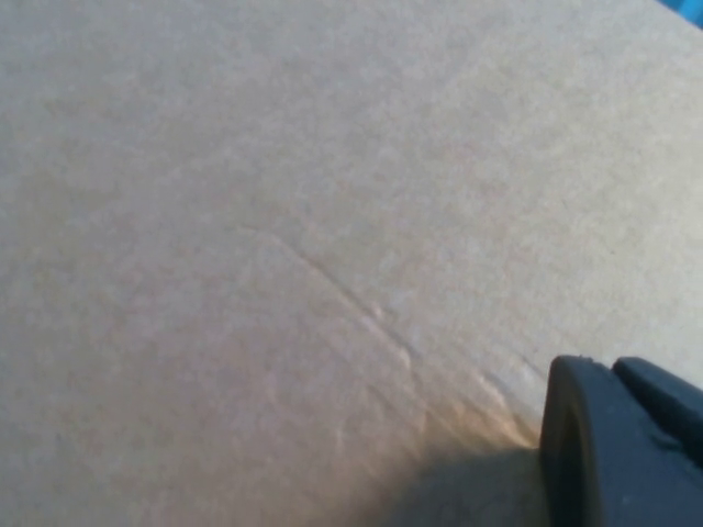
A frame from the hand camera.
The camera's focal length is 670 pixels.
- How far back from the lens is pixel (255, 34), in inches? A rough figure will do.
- It's roughly 7 inches from the lens.
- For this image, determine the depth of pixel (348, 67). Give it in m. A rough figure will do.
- Somewhere near 0.18 metres.
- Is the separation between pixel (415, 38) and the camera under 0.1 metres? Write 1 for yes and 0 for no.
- 0
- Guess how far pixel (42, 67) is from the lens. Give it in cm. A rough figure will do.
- Somewhere near 16 centimetres.
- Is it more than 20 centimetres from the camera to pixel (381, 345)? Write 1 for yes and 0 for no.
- 0
